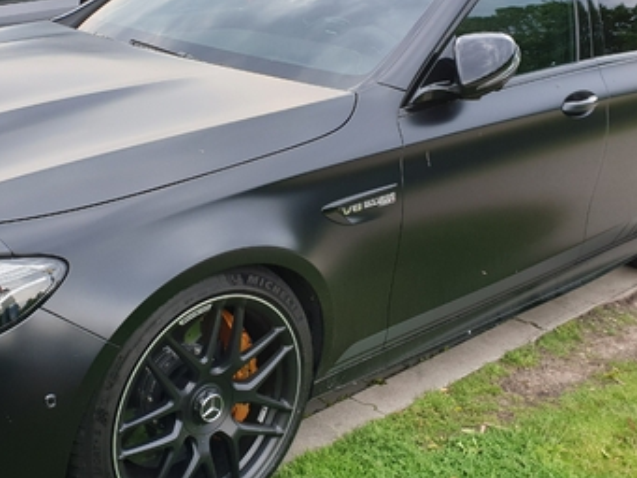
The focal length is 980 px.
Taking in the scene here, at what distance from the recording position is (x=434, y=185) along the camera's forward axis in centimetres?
312

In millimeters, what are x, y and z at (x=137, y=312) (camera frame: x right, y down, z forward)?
(-422, 172, 2261)

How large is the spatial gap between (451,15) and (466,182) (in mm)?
542

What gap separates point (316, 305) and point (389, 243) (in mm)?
321

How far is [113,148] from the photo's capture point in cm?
246

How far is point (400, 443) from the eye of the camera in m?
3.22

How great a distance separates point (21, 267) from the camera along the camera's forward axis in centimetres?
214

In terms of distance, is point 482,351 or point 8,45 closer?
point 8,45

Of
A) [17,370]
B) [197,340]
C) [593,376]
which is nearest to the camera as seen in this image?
[17,370]

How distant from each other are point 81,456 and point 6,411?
26cm

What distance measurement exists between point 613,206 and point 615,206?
0.02m

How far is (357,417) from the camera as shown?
341 cm

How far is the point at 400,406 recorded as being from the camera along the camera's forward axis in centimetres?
352

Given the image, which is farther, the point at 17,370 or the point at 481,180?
the point at 481,180

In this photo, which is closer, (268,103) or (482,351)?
(268,103)

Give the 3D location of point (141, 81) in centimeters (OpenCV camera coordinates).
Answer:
(-54, -49, 297)

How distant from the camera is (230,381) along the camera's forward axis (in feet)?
8.74

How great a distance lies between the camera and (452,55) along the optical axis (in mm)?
3125

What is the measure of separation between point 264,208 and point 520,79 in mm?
1371

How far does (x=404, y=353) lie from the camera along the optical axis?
3314mm

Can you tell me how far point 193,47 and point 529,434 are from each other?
68.3 inches

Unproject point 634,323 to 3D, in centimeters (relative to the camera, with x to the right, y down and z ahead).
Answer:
(138, 37, 452)

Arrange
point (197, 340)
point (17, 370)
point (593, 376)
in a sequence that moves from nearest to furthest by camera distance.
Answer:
point (17, 370), point (197, 340), point (593, 376)
